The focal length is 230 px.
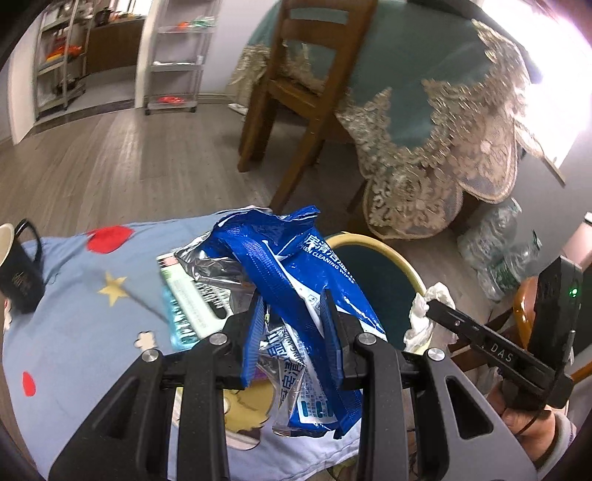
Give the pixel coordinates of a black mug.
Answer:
(16,278)

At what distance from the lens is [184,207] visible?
2.229 feet

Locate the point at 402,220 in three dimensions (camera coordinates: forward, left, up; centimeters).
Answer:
(38.2, -20.0, 4.0)

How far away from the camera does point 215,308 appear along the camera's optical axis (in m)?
0.26

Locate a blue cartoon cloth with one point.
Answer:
(84, 314)

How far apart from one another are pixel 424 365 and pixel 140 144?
3.900ft

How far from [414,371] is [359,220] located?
17.05 inches

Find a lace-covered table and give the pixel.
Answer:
[443, 129]

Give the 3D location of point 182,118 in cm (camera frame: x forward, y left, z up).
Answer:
(108.3, 65.1, 72.9)

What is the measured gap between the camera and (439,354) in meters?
0.06

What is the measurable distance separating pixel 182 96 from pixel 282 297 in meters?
1.58

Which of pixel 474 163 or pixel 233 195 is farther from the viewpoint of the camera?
pixel 233 195

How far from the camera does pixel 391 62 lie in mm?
297

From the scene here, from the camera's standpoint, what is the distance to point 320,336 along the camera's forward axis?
0.343 ft

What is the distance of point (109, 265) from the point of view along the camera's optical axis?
9.83 inches

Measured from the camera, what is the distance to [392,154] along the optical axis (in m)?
0.36

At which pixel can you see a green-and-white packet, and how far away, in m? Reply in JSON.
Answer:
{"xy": [185, 295], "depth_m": 0.249}

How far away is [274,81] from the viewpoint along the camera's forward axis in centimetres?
61.0

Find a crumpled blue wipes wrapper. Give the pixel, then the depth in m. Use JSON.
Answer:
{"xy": [296, 266], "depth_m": 0.136}

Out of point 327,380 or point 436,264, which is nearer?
point 327,380

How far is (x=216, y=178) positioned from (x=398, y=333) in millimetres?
787

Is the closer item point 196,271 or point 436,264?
point 196,271

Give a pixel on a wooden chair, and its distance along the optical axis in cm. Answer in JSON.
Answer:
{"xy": [296, 92], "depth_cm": 54.8}
